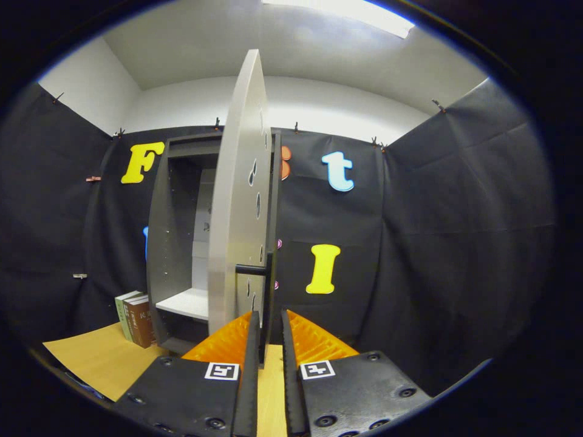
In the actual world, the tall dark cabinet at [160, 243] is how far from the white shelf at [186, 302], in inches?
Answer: Approx. 9.8in
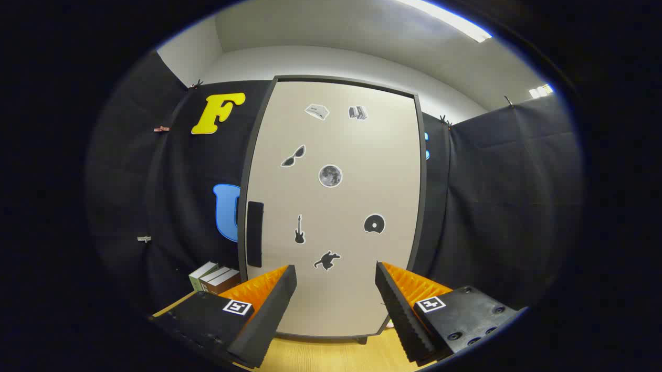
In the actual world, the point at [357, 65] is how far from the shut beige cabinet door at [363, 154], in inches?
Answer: Approx. 57.9in
